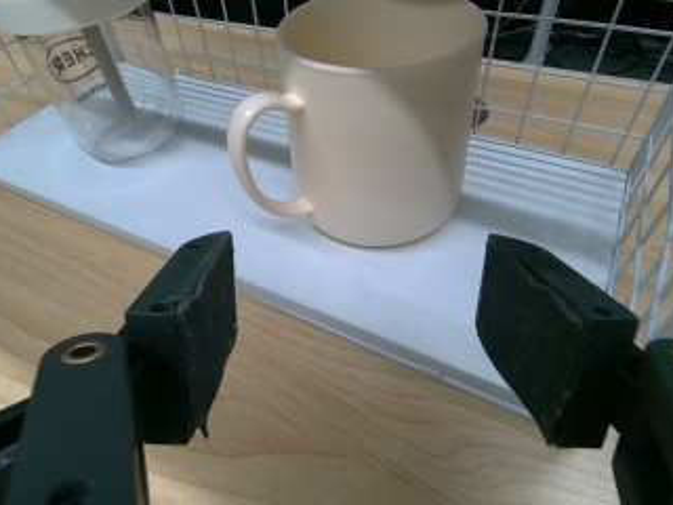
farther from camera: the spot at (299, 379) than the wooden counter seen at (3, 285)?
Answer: No
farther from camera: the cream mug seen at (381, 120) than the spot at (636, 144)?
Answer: No
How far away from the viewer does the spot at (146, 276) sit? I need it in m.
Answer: Roughly 0.241m.
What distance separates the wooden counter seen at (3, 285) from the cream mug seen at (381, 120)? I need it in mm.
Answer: They're about 223mm apart.
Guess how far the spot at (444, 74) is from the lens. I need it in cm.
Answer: Somewhere near 16.3cm.
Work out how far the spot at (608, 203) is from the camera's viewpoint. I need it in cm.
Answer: That's 23.3cm.
